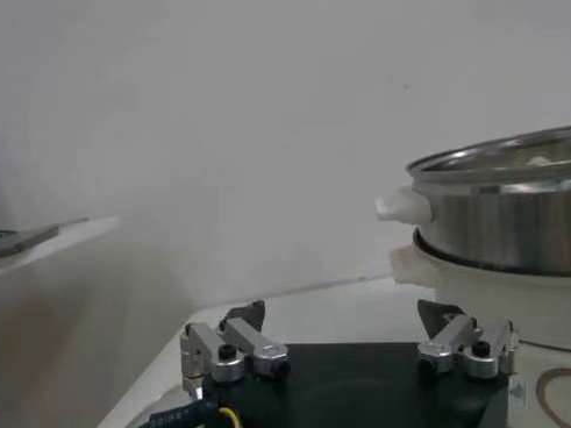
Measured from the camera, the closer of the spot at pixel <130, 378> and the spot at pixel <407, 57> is the spot at pixel <407, 57>.
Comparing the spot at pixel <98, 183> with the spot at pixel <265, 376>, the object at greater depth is the spot at pixel <98, 183>.
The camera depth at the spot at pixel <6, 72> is 28.6 inches.
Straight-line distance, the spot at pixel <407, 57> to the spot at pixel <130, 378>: 32.2 inches.
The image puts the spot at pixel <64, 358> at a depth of 32.6 inches.
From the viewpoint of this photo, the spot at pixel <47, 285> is 31.5 inches away.
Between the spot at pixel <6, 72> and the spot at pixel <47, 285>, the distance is 15.7 inches.
